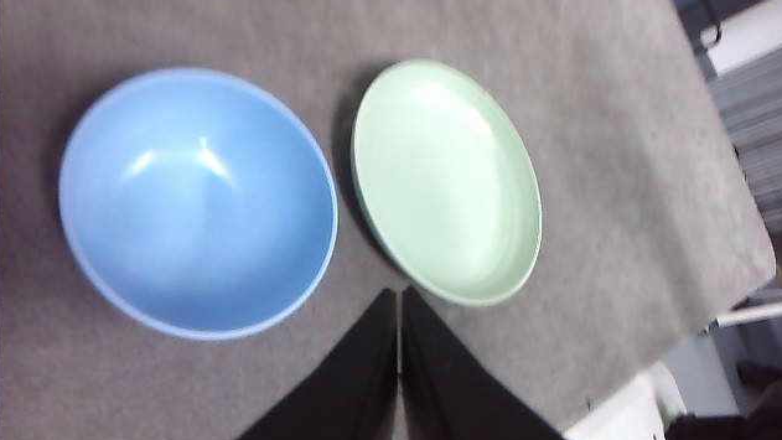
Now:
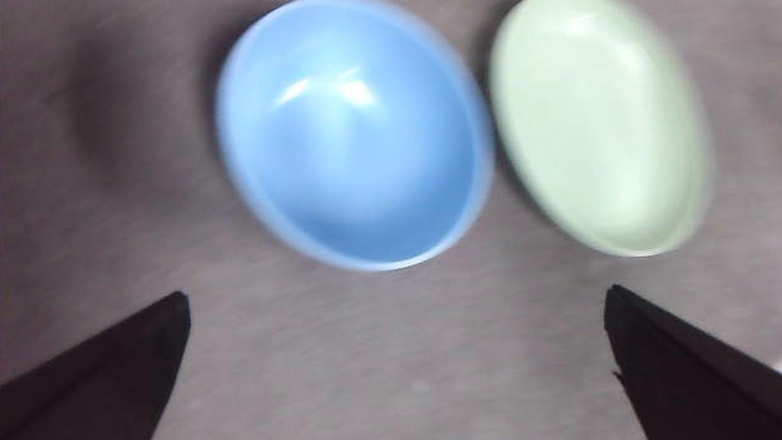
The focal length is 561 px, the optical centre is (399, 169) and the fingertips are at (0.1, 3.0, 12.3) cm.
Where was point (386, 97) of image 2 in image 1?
[240, 166]
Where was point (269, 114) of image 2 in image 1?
[114, 188]
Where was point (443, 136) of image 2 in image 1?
[299, 202]
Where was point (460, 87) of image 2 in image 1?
[317, 155]
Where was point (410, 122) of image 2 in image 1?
[267, 189]
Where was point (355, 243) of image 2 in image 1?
[201, 312]
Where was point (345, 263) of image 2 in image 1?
[187, 333]
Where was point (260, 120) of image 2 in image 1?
[104, 194]
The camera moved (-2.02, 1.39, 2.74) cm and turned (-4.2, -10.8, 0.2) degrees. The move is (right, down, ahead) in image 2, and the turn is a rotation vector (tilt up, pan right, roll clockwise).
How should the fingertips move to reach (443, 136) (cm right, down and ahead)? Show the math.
Same point in image 1: (299, 202)
Lens distortion: small
Without the rotation = (299, 202) rotated by (4.2, 10.8, -0.2) degrees = (406, 161)
Parallax in x = 406 - 443 = -37 px
Pixels from centre = 406 - 399 = 7 px
Depth = (focal length * move right - pixels from centre * move ahead) / parallax = (561 * (-2.02) - 7 * 2.74) / (-37) = (-1133.22 - 19.18) / (-37) = -1152.4 / (-37) = 31.1 cm
Right of the camera = (x - centre x) * depth / focal length = (443 - 399) * 31.1 / 561 = 2.4 cm
Down from the camera = (y - centre y) * depth / focal length = (136 - 169) * 31.1 / 561 = -1.8 cm
Offset = (right, down, depth) - fingertips = (2.4, -1.8, 31.1) - (0.1, 3.0, 12.3) = (2.3, -4.8, 18.8) cm
Is that point where the fingertips would close? no
